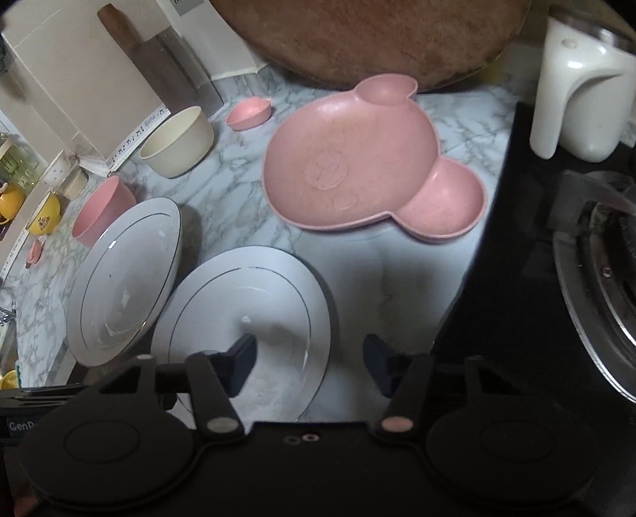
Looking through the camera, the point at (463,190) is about 7.5 in away.
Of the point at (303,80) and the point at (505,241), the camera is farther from the point at (303,80).
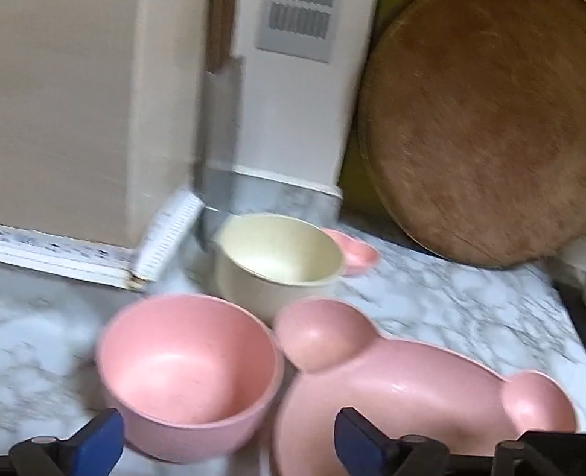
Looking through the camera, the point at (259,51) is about 18.7 in away.
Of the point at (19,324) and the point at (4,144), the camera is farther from the point at (19,324).
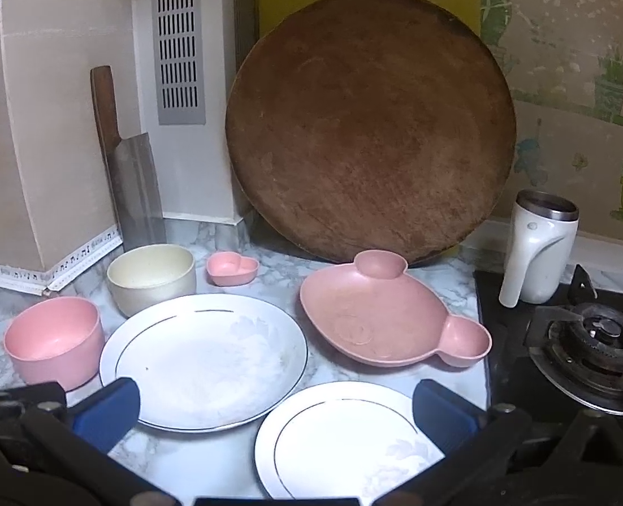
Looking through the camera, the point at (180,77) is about 21.7 in away.
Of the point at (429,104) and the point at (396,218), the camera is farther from the point at (396,218).
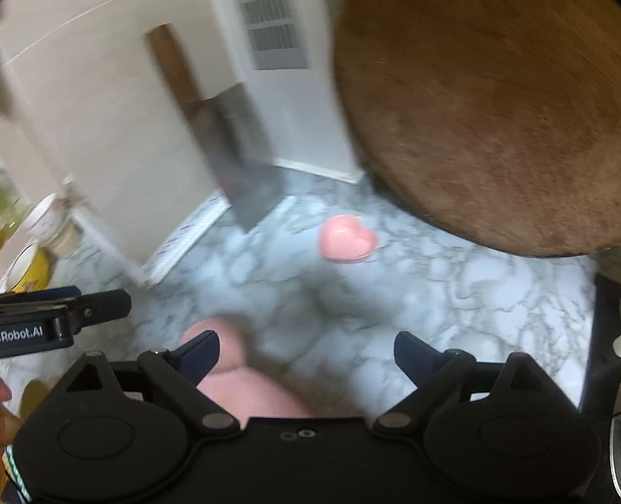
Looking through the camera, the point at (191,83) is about 10.7 in away.
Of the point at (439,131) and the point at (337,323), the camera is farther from the point at (337,323).
